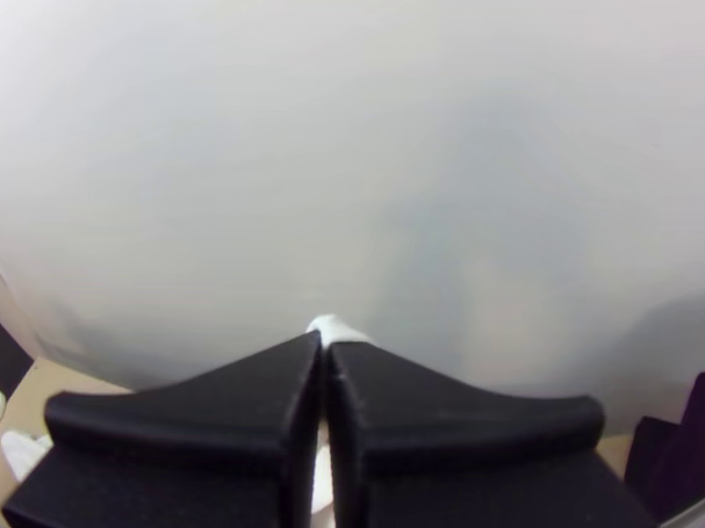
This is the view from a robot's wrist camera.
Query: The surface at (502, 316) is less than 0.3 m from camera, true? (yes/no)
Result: No.
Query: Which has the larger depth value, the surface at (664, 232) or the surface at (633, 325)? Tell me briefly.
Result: The surface at (633, 325), by depth.
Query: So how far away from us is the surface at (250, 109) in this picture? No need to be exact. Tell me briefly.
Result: Depth: 0.32 m.
